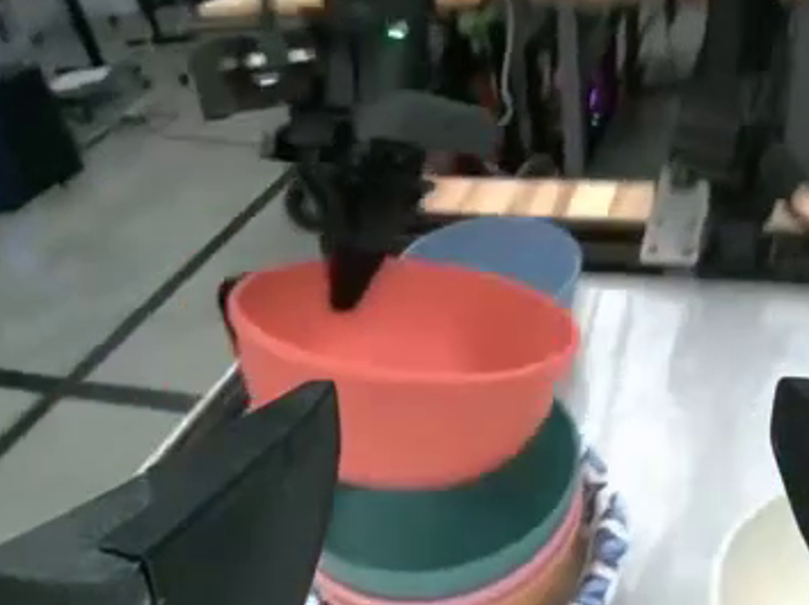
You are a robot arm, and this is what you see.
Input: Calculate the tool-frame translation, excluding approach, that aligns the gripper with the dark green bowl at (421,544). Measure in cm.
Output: 3.8 centimetres left, 15.8 centimetres down
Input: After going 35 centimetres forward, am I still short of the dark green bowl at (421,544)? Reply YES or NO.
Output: NO
